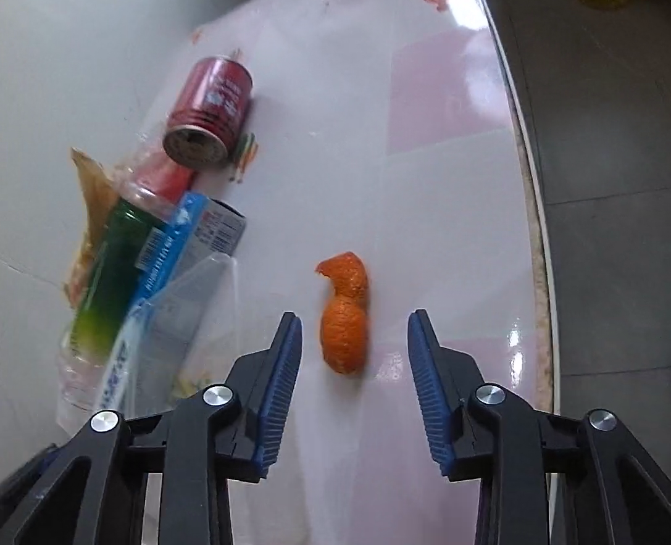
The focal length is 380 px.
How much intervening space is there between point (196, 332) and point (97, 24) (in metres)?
0.664

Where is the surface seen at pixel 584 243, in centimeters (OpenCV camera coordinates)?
(40.5, -3.7, 52.1)

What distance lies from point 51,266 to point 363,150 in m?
0.529

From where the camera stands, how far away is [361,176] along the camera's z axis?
0.715 ft

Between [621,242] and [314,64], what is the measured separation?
1.741 ft

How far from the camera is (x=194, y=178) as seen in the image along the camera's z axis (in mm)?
345

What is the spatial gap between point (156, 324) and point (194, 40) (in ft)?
2.280

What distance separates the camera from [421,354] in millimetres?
102

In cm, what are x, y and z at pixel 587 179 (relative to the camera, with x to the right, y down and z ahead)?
(44.2, -15.3, 54.1)

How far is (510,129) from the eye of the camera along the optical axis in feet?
0.540

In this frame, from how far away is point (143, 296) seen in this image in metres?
0.246

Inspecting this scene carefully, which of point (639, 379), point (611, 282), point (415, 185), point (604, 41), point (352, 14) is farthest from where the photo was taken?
point (604, 41)

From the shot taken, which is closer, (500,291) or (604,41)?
(500,291)

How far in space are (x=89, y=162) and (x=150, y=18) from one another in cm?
58.5

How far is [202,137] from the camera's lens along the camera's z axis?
27.8cm

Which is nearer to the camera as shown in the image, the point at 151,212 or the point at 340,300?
the point at 340,300

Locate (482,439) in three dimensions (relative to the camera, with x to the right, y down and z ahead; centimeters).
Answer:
(3.0, 3.6, 6.9)

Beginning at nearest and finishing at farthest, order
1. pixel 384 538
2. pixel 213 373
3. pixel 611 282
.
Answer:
pixel 384 538 < pixel 213 373 < pixel 611 282

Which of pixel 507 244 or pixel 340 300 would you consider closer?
pixel 507 244

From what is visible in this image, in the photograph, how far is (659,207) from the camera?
0.445 meters

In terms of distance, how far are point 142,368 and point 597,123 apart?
2.560 ft

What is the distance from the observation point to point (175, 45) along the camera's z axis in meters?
0.645

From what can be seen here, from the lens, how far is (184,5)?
649 mm
